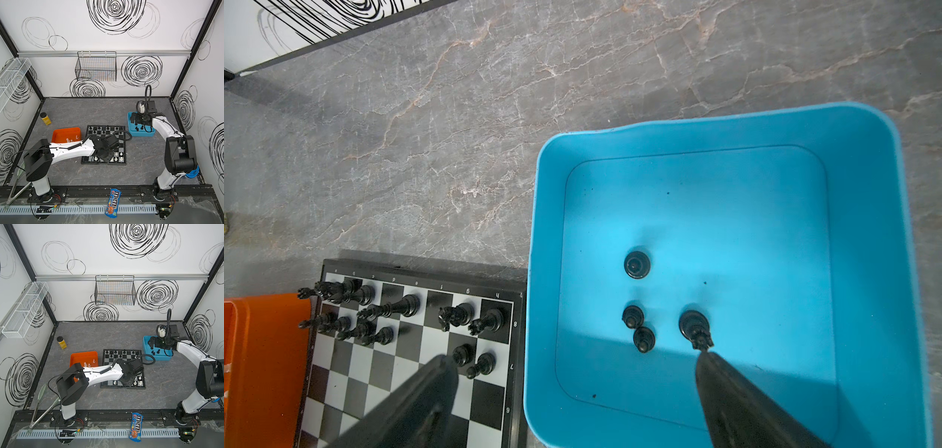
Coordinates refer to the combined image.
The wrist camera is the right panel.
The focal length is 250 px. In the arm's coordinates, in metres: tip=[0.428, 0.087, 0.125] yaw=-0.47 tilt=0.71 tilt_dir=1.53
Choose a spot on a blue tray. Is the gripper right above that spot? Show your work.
Blue tray: at (865, 272)
Spot straight below the gripper: (620, 315)
Offset right in the image ≈ 0.133 m
Offset up in the image ≈ 0.032 m
Image right, in the arm's axes = (cos(yaw), sin(yaw)) = (cos(-0.47), sin(-0.47)) = (0.892, -0.453)
Image up, in the arm's axes = (-sin(yaw), cos(yaw)) = (0.453, 0.892)
Move = offset right × image right + offset up × image up = 0.133 × (0.892, -0.453) + 0.032 × (0.453, 0.892) = (0.133, -0.032) m
New position = tip + move = (0.428, 0.087) + (0.133, -0.032) = (0.561, 0.055) m
Distance to move = √(0.133² + (-0.032)²) = 0.137 m
Lined up (within 0.02 m)? 0.137 ≥ 0.02, so no
